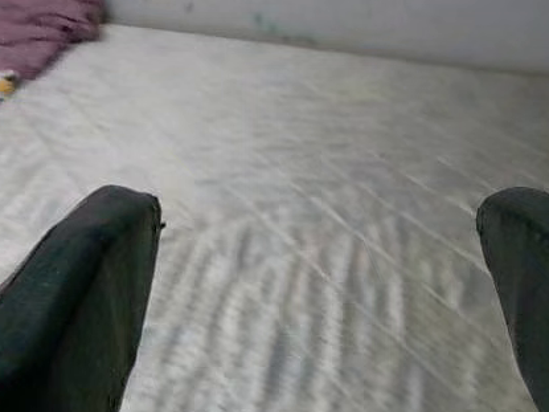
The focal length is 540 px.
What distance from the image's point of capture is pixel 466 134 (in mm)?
1010

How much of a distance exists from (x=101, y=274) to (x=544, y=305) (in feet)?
0.211

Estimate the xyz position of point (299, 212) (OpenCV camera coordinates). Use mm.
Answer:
(37, 9, 782)

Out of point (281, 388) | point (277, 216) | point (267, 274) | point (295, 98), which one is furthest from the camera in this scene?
point (295, 98)

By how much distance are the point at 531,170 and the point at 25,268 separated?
3.197 feet

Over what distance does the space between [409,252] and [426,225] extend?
2.84 inches

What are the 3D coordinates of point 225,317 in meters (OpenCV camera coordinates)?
(-0.055, 0.125, 0.618)

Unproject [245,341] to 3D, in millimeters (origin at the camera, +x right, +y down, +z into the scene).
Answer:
(-31, 145, 593)

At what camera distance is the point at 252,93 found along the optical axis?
1097 millimetres

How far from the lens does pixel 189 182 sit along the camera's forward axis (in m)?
0.827

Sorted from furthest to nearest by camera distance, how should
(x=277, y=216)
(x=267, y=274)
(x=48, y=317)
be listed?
(x=277, y=216)
(x=267, y=274)
(x=48, y=317)

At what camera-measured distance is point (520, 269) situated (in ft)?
0.291

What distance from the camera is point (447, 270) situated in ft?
2.310

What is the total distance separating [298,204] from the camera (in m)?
0.796

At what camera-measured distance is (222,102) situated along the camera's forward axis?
1.054 meters

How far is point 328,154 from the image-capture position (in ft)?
3.010

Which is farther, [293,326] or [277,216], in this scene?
[277,216]

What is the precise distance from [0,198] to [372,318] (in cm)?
54.4

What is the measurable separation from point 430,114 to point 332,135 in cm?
23.6

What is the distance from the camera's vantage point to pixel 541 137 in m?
1.019

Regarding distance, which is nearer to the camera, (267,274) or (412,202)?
(267,274)

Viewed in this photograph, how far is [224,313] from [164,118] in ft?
1.595
